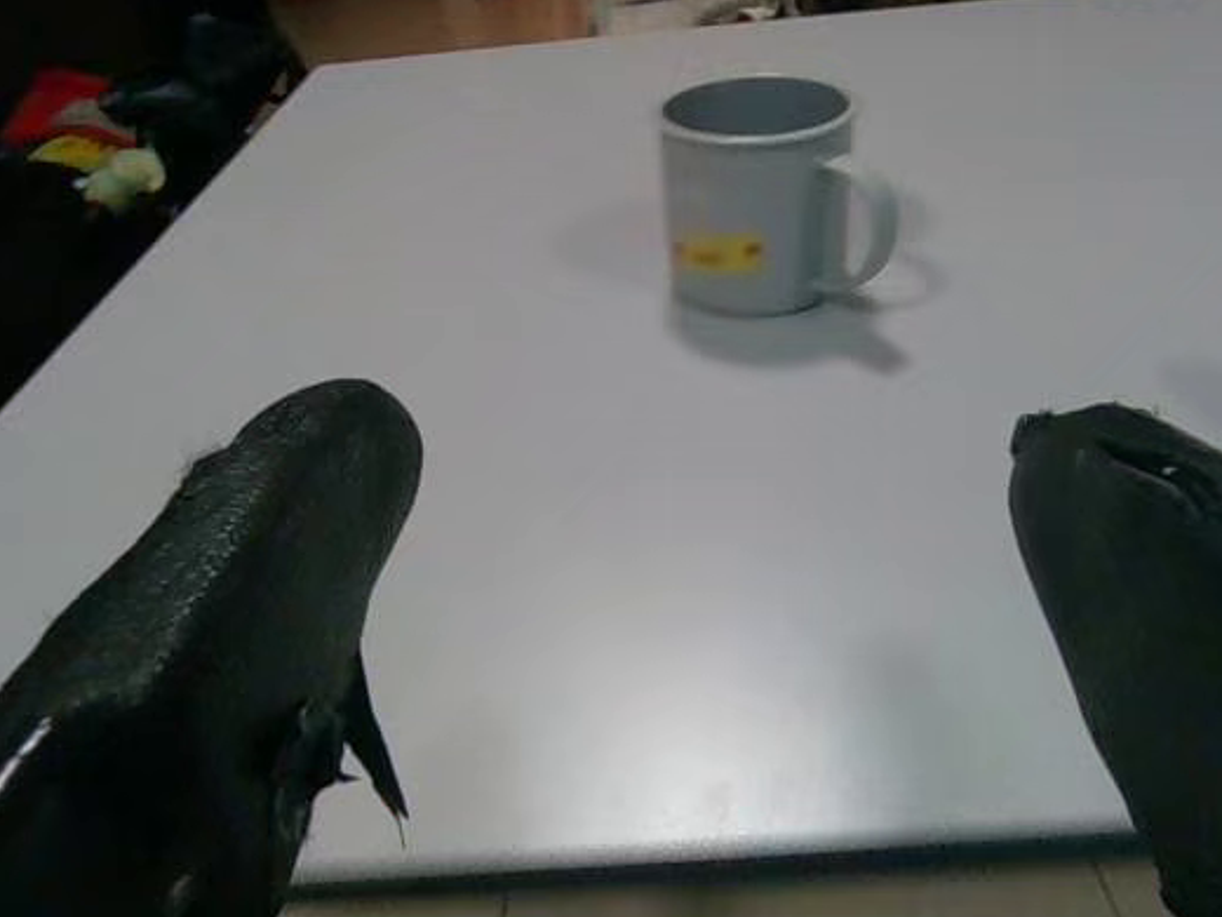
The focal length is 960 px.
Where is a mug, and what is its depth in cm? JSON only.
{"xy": [762, 177], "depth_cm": 34.1}
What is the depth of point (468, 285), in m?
0.429
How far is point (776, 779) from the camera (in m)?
0.222
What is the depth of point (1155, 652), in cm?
7.6
